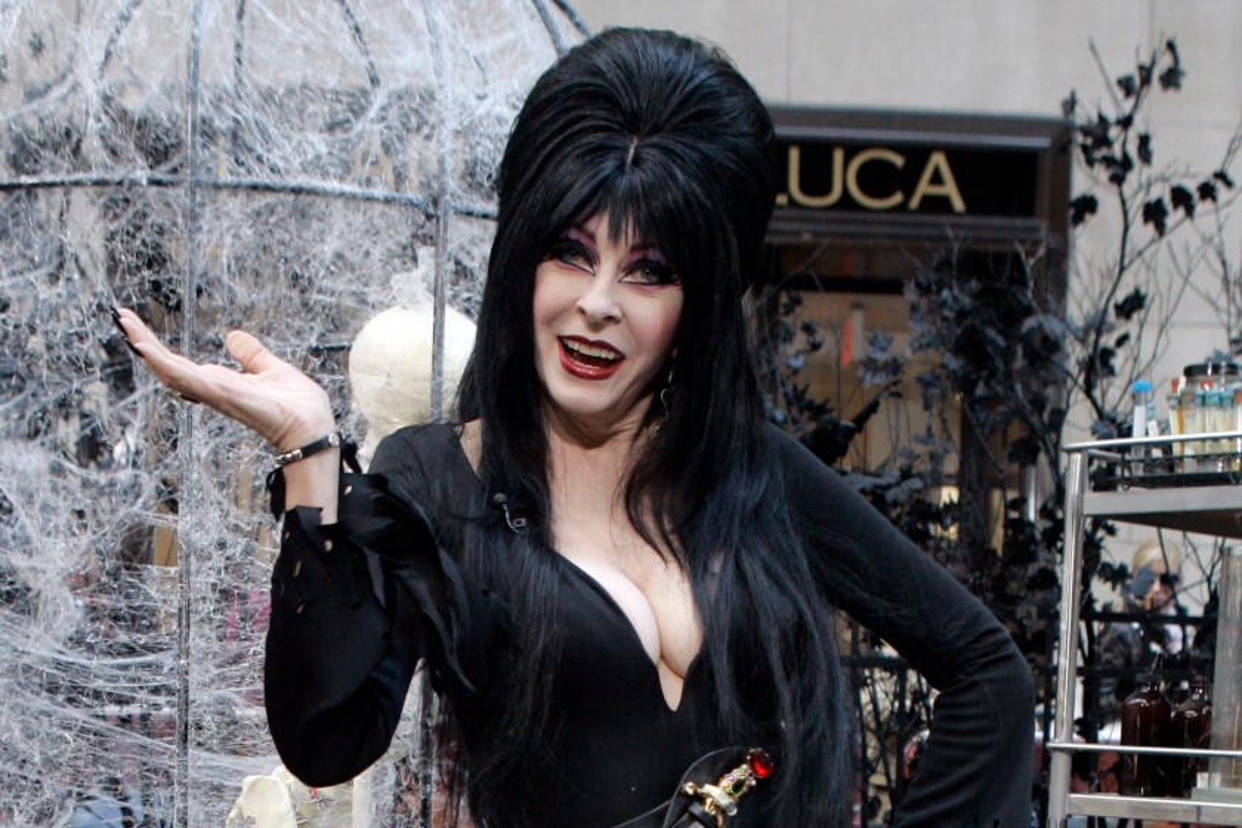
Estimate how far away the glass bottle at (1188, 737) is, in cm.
330.1
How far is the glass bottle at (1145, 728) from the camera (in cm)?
337.3
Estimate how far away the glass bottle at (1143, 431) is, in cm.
317.4
